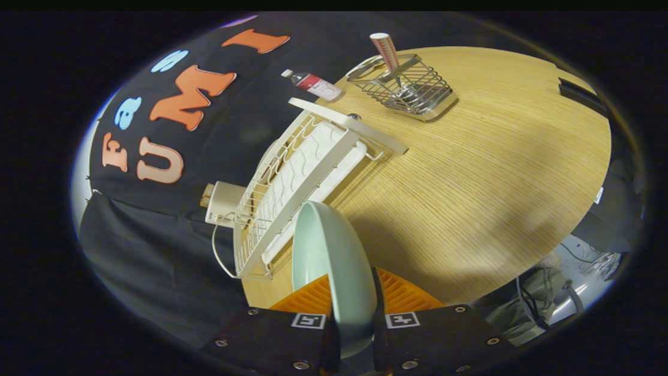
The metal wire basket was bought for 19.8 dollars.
**Question:** Estimate how far the small bottle at <315, 84> lies from the plate at <335, 261> in the physical scene. Measure in m. No need to be exact.
**Answer:** Around 0.49 metres.

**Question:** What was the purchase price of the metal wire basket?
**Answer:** 19.8 dollars

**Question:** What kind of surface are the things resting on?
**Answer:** They are on a light wooden table with a rounded edge.

**Question:** Which has more distance from the camera: the point at <221, 203> or the wooden table at <490, 178>?
**Answer:** The point at <221, 203>.

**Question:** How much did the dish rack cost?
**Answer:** Can't tell from the photo.

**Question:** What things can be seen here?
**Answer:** A pale green dish, white dish rack, metal wire basket, bottle, colourful letters, table and gripper.

**Question:** Checking: how far is the plate at <335, 261> from my camera right now (m)? No need to be exact.
**Answer:** Around 0.09 metres.

**Question:** Estimate how far from the lens the surface at <344, 197> is. Measure in m. No need to be exact.
**Answer:** Around 0.28 metres.

